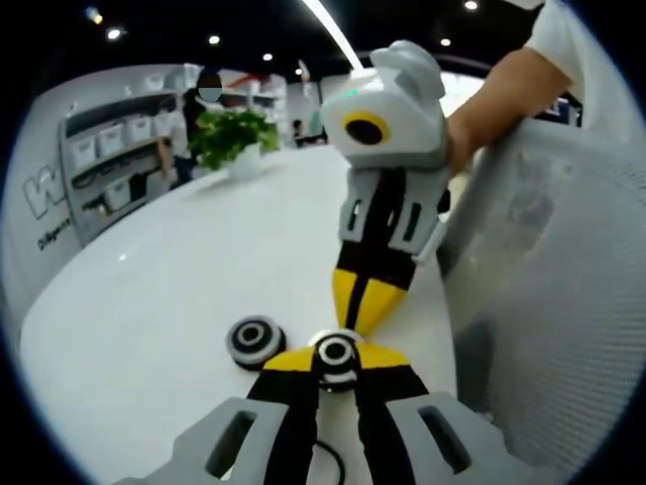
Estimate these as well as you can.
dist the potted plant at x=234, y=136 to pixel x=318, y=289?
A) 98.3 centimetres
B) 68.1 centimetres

B)

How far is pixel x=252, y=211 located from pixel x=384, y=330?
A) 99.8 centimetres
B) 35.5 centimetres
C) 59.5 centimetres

B)

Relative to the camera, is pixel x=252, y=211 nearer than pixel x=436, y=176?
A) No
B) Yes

A)

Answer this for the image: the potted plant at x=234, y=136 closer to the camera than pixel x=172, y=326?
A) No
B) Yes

A)

